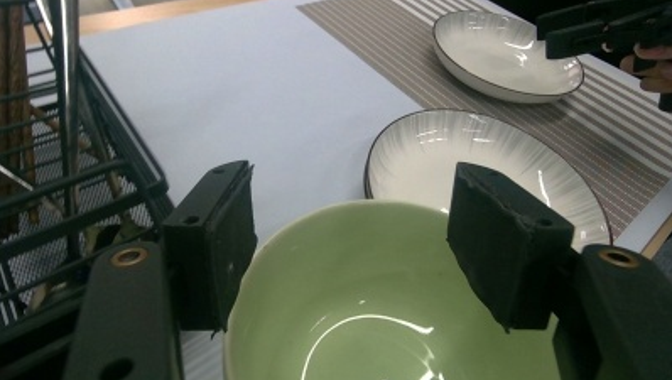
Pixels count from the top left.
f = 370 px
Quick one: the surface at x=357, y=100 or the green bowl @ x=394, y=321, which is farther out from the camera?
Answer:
The surface at x=357, y=100 sits farther back.
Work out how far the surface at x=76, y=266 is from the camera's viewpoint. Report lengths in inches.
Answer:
The surface at x=76, y=266 sits about 4.9 inches away.
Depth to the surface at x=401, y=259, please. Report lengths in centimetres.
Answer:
Maybe 19.0 centimetres.
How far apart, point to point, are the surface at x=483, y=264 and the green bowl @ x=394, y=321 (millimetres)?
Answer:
Just about 124 millimetres.
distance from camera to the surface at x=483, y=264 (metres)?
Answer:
Roughly 0.089 metres from the viewpoint.
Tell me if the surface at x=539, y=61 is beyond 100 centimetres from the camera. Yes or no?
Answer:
No.
